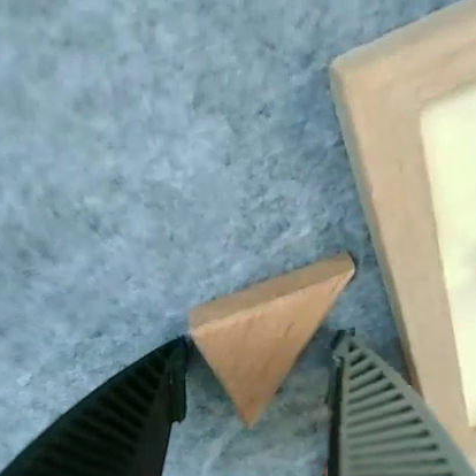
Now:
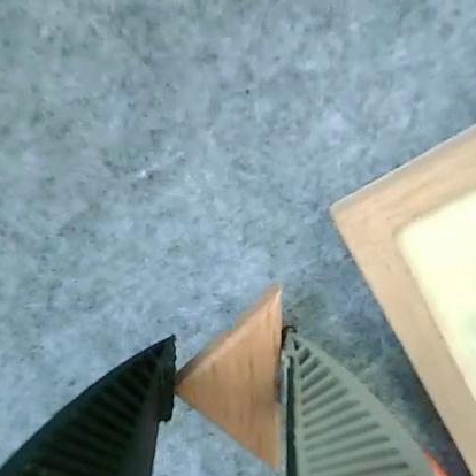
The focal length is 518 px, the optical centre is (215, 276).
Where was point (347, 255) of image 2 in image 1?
[339, 142]
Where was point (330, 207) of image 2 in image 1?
[331, 63]
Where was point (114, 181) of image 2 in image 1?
out of view
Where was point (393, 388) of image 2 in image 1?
[359, 319]
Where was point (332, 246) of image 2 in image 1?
[321, 126]
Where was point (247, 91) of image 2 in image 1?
out of view
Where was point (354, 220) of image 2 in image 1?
[368, 86]
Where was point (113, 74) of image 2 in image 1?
out of view
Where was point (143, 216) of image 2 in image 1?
[34, 43]
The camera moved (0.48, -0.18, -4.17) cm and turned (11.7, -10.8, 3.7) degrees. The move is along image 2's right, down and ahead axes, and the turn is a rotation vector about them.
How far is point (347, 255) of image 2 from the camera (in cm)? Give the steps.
Same point in image 1: (339, 142)
Lens distortion: small
Corrected for the turn = (339, 142) rotated by (-11.7, 10.8, -3.7) degrees = (436, 235)
Disparity in x = 436 - 347 = 89 px
Pixels from centre = 436 - 215 = 221 px
Depth = (focal length · move right - pixels from centre · move ahead) / disparity = (518 · 0.48 - 221 · (-4.17)) / 89 = (248.64 - (-921.57)) / 89 = 1170.21 / 89 = 13.1 cm
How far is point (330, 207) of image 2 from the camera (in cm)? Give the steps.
Same point in image 1: (331, 63)
Lens distortion: small
Corrected for the turn = (331, 63) rotated by (-11.7, 10.8, -3.7) degrees = (418, 160)
Disparity in x = 418 - 330 = 88 px
Pixels from centre = 418 - 215 = 203 px
Depth = (focal length · move right - pixels from centre · move ahead) / disparity = (518 · 0.48 - 203 · (-4.17)) / 88 = (248.64 - (-846.51)) / 88 = 1095.15 / 88 = 12.4 cm
